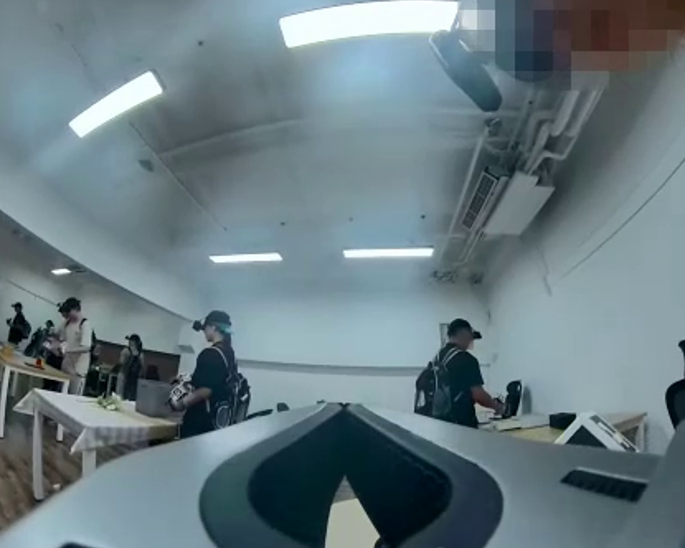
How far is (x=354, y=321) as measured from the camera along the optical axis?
4505mm

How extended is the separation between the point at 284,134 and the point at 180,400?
2.63 meters

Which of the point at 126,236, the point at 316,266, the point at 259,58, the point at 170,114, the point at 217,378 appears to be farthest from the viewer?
the point at 316,266

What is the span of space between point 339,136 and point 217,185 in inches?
72.98

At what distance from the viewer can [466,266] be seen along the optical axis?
4219 millimetres

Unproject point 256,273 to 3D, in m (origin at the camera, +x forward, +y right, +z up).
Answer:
(5.148, -1.838, 0.021)

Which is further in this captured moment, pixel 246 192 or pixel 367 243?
pixel 367 243

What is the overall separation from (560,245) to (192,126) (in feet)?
14.43

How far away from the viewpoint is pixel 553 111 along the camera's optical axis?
4.676 feet

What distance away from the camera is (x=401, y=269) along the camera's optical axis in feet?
15.47

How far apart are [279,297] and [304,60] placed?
157.69 inches

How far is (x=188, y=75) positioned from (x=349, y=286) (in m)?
4.02

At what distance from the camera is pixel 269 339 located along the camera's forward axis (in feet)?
15.13

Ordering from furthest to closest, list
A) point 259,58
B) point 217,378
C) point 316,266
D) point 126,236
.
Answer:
point 316,266
point 126,236
point 259,58
point 217,378

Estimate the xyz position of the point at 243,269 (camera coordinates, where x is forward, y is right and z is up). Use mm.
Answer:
(5120, -2127, 93)

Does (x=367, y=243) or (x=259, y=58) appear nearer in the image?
(x=259, y=58)

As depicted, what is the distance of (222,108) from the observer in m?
2.22

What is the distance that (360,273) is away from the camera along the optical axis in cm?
481.6

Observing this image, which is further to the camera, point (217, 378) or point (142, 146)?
point (142, 146)

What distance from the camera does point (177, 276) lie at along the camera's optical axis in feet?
14.62

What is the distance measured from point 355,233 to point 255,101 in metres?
2.39

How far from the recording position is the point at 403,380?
13.416 ft

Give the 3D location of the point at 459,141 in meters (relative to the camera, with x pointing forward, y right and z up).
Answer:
(2.300, 1.235, 1.419)
